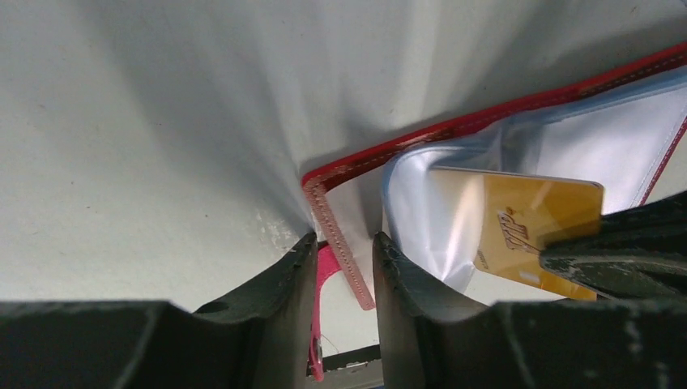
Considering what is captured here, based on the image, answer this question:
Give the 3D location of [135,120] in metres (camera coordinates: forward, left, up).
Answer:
(0.099, 0.060, 0.021)

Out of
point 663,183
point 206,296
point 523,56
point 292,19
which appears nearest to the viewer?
point 292,19

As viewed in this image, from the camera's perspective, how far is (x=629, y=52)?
4.79 inches

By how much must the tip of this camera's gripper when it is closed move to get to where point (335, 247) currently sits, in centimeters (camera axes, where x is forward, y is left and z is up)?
(0.9, 0.3, -0.5)

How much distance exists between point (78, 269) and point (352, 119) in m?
0.119

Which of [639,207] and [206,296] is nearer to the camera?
[639,207]

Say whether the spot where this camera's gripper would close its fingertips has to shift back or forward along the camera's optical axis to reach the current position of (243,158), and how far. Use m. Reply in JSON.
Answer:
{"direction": "back", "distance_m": 0.034}

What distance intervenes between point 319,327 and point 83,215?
13.6 centimetres

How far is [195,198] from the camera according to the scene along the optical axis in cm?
12.2

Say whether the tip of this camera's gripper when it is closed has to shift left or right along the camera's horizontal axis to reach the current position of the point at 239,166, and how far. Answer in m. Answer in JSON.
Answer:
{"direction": "left", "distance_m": 0.034}

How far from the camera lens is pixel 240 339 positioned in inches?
1.84

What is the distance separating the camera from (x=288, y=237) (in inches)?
5.76

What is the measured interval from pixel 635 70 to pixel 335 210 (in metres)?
0.121

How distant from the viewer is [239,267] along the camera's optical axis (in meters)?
0.153

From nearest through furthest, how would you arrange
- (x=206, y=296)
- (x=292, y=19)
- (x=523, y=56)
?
(x=292, y=19) < (x=523, y=56) < (x=206, y=296)

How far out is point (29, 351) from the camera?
0.031m

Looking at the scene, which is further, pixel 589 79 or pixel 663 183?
pixel 663 183

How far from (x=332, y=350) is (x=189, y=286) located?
11.9cm

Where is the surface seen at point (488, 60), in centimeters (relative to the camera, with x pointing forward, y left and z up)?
(11.1, -4.6, 4.3)

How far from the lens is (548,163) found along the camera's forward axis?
137 mm

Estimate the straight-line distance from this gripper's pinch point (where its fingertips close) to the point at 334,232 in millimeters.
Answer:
5

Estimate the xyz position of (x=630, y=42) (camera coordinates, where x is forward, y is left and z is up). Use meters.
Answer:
(0.119, -0.098, 0.052)

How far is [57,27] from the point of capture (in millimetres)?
80

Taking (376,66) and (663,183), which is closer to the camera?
(376,66)

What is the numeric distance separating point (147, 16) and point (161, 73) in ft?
0.046

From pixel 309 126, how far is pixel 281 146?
0.45 inches

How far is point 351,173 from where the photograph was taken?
0.428 feet
